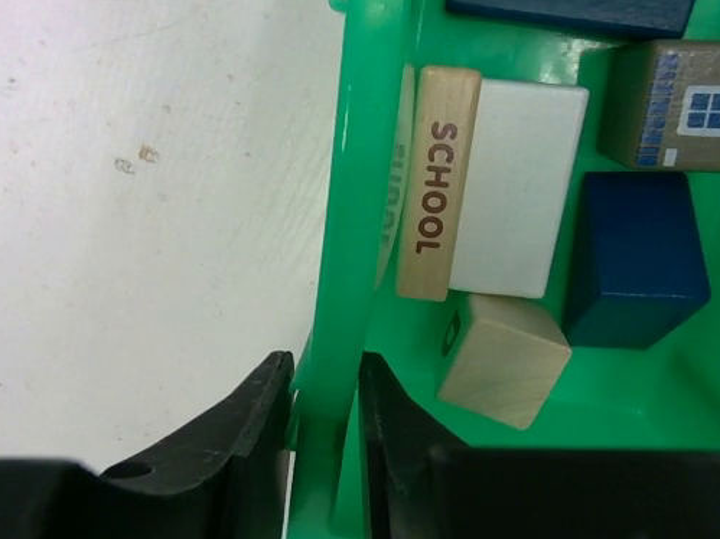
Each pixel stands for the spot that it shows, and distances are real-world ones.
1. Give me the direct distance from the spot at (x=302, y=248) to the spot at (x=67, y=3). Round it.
Somewhere around 12 cm.
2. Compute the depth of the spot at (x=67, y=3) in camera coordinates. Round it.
I'd say 19 cm.
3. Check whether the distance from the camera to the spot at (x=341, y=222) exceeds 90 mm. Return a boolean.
true
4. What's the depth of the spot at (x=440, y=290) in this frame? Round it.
The depth is 18 cm.
